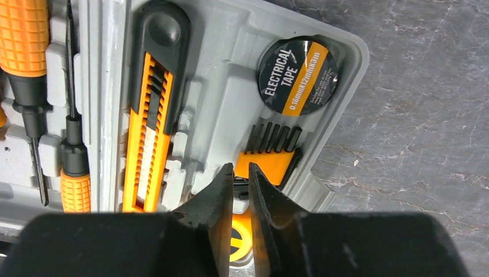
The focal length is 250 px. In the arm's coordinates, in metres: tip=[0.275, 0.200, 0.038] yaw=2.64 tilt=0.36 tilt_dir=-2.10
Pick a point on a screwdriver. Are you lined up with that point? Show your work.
Screwdriver: pixel (24, 23)
Going straight down, the gripper lands at: (241, 157)
Gap right in the picture ≈ -0.098 m
Gap up in the picture ≈ 0.080 m
Picture right, in the arm's axes = (cos(yaw), sin(yaw)) = (cos(2.64), sin(2.64)) = (-0.877, 0.481)
Picture up, in the arm's axes = (-sin(yaw), cos(yaw)) = (-0.481, -0.877)
Move = gap right × picture right + gap up × picture up = -0.098 × (-0.877, 0.481) + 0.080 × (-0.481, -0.877) = (0.047, -0.117) m
New position = tip + move = (0.275, 0.200) + (0.047, -0.117) = (0.322, 0.083) m
Length of the move = √(0.047² + (-0.117)²) = 0.126 m
Lined up (within 0.02 m)? 0.126 ≥ 0.02, so no
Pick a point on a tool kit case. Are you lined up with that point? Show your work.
Tool kit case: pixel (236, 28)
Going straight down, the gripper lands at: (241, 157)
Gap right in the picture ≈ -0.001 m
Gap up in the picture ≈ 0.075 m
Picture right, in the arm's axes = (cos(yaw), sin(yaw)) = (cos(2.64), sin(2.64)) = (-0.877, 0.481)
Picture up, in the arm's axes = (-sin(yaw), cos(yaw)) = (-0.481, -0.877)
Move = gap right × picture right + gap up × picture up = -0.001 × (-0.877, 0.481) + 0.075 × (-0.481, -0.877) = (-0.035, -0.066) m
New position = tip + move = (0.275, 0.200) + (-0.035, -0.066) = (0.240, 0.134) m
Length of the move = √((-0.035)² + (-0.066)²) = 0.075 m
Lined up (within 0.02 m)? 0.075 ≥ 0.02, so no
